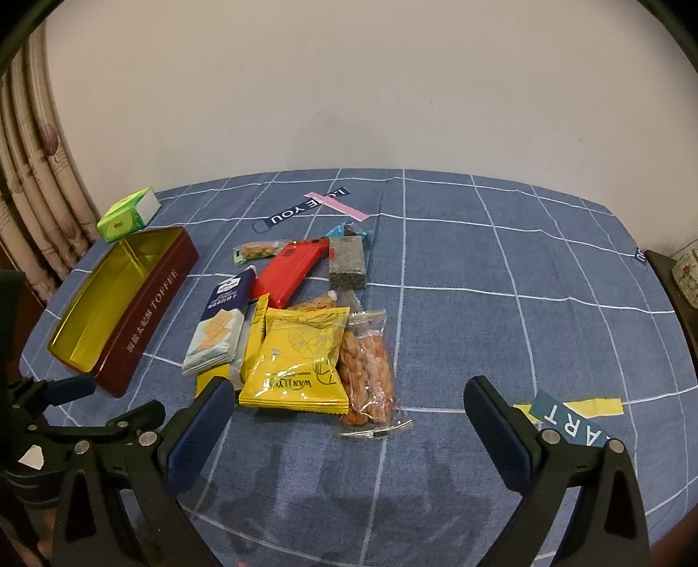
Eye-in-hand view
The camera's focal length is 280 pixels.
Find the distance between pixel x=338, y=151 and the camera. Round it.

0.48m

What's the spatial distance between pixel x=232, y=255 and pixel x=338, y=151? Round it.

0.29m

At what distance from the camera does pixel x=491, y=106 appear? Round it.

0.36m

